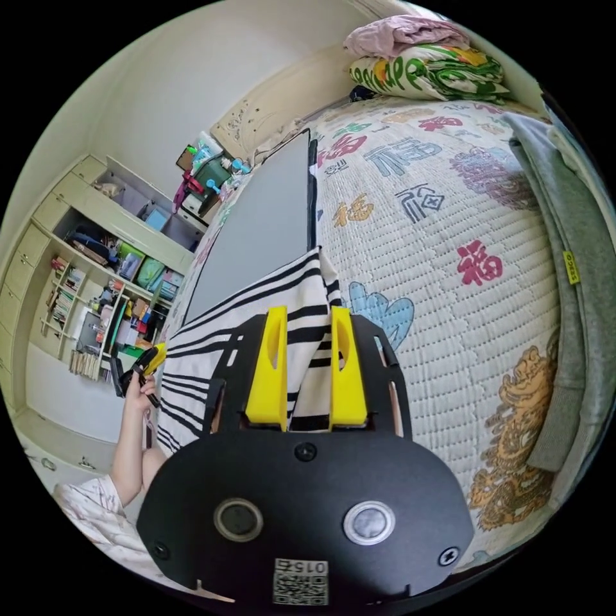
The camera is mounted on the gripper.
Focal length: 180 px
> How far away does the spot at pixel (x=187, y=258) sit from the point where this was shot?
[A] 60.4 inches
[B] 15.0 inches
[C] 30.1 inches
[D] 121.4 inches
D
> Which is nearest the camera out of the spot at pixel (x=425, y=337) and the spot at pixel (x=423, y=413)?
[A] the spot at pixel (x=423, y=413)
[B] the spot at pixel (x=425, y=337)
A
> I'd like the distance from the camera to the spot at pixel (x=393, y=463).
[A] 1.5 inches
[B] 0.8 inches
A
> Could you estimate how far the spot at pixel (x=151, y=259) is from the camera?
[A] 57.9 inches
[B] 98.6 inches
B
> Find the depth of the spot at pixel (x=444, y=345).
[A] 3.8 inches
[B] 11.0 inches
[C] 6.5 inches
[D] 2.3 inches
C
